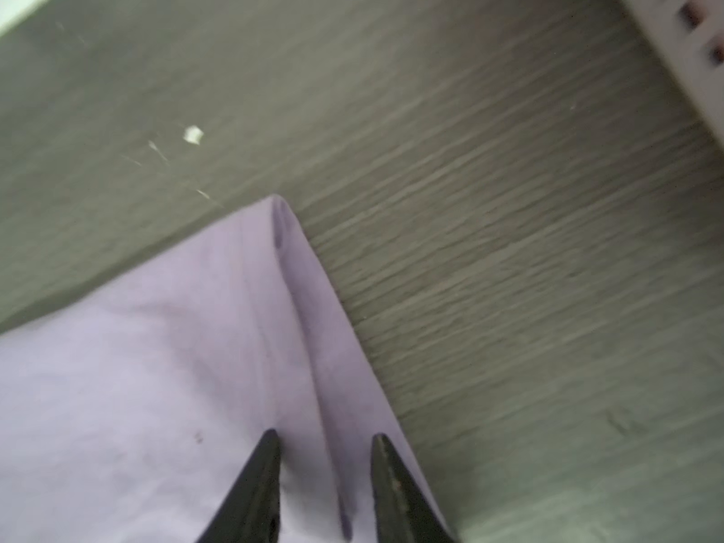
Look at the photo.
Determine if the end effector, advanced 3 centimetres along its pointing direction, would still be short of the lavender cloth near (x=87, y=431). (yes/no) no
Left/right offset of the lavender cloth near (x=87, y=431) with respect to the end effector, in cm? The lateral shift required before the jaws line up with the lavender cloth near (x=87, y=431) is 8.5 centimetres left.
